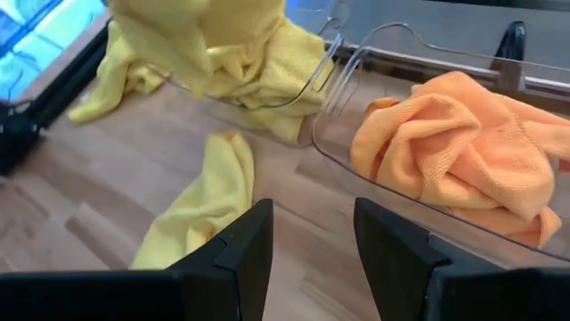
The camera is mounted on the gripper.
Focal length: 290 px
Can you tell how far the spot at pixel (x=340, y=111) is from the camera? 15.7 in.
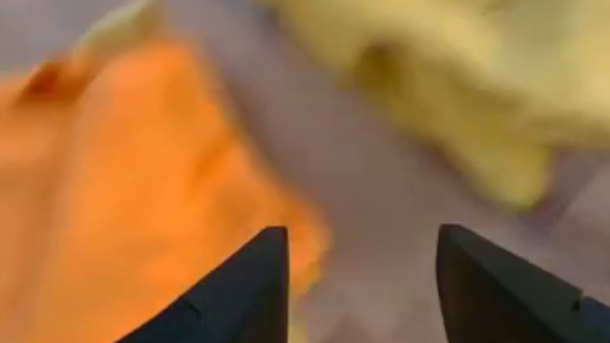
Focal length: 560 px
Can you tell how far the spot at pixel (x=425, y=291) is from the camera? 11.0 in.
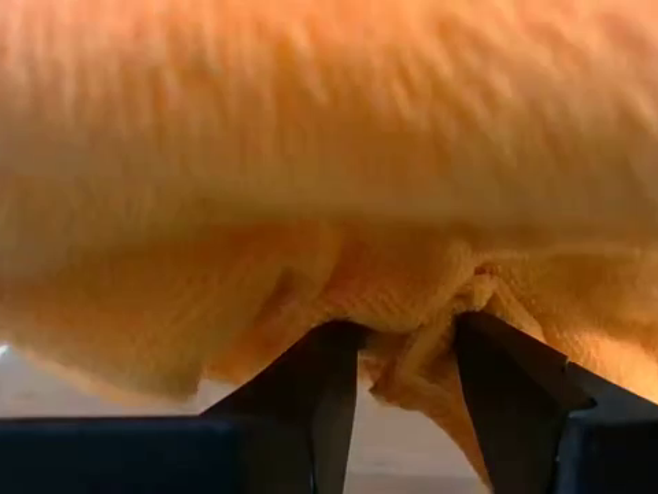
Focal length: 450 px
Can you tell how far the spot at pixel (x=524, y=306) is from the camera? 3.9 in.
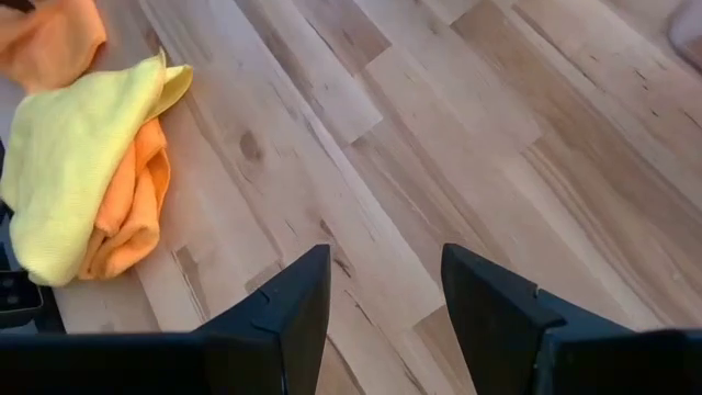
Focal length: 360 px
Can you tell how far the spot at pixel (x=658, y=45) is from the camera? 9.8 in.
